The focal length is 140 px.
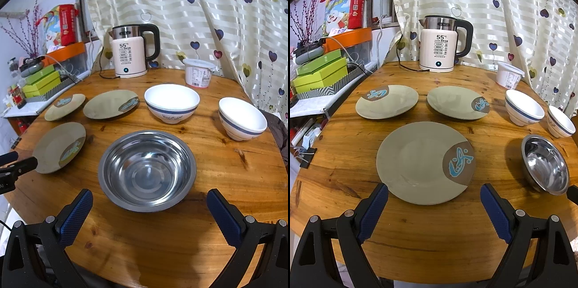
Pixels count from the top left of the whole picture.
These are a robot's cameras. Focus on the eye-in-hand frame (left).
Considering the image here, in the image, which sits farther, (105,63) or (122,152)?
(105,63)

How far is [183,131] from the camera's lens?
0.267 metres

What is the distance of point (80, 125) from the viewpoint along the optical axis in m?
0.291

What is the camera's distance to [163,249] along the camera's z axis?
12.8 centimetres

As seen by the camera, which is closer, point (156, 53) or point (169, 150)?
point (169, 150)

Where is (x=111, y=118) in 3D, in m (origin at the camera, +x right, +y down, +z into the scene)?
(-0.079, -0.061, 0.318)

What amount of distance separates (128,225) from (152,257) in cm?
5.3

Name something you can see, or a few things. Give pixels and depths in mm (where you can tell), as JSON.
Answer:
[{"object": "steel bowl", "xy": [147, 171], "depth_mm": 207}, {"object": "curtain", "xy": [249, 40]}]

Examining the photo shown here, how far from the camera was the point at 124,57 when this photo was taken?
18.05 inches

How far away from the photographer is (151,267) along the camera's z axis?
0.111 m

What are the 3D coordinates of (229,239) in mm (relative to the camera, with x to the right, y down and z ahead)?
(52, 58, 56)

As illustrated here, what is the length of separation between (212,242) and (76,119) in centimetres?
39.4

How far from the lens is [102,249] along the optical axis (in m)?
0.130

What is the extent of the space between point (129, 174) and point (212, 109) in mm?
278

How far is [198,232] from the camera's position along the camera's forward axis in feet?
0.448

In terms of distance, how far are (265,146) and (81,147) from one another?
15.65 inches

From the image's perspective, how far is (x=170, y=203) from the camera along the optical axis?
0.133m

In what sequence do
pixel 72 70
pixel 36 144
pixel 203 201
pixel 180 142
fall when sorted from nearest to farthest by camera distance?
pixel 203 201
pixel 180 142
pixel 36 144
pixel 72 70
